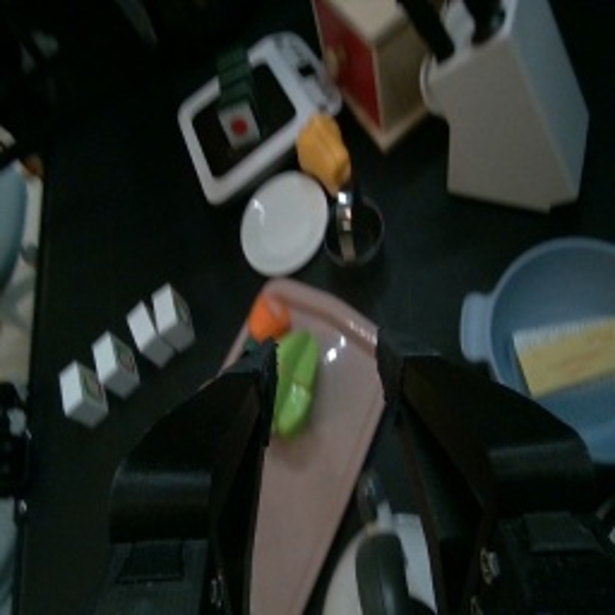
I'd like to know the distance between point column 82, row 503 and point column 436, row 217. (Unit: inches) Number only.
17
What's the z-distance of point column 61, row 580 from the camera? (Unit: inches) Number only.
15
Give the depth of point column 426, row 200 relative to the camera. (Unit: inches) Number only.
16
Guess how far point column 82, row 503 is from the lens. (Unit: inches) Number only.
15
